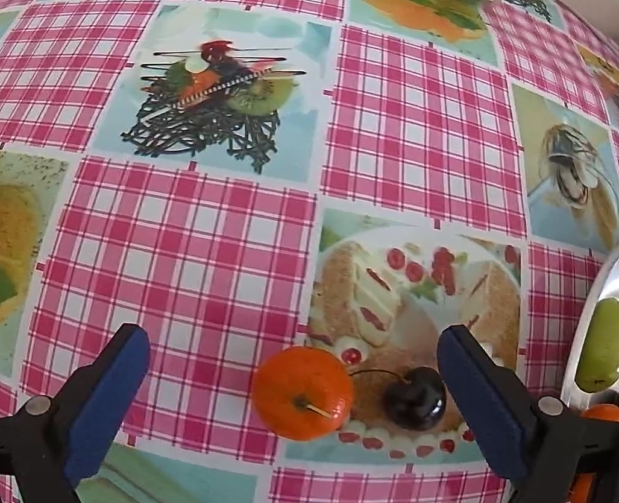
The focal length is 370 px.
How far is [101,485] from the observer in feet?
0.40

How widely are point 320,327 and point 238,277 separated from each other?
4.2 cm

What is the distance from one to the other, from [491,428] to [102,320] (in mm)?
154

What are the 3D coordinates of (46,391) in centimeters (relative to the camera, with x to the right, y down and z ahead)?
(-12.0, 6.7, 13.0)

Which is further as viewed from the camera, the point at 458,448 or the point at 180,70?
the point at 180,70

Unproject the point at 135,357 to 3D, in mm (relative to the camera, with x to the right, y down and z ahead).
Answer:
(-52, 33, 99)

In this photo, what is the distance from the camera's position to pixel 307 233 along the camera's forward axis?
17.0 centimetres

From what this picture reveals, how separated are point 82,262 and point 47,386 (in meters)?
0.06

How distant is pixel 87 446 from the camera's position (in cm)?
6.5

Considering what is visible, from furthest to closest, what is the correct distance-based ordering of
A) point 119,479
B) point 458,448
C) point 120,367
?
point 458,448
point 119,479
point 120,367

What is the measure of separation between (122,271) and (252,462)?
0.334ft

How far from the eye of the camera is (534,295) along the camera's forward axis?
18.0 centimetres

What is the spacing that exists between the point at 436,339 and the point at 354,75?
15.2 cm

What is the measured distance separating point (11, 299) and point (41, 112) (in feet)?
0.36

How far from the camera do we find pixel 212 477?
135mm

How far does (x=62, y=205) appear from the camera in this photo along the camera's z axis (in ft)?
0.51

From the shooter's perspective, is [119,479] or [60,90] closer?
[119,479]

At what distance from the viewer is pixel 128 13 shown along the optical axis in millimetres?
190

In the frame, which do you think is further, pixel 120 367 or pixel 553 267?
pixel 553 267

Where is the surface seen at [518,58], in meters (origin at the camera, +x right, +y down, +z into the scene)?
(0.170, -0.150, 0.231)

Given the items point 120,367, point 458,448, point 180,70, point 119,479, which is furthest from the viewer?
point 180,70

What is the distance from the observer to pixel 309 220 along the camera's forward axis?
0.563ft

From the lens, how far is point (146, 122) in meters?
0.17
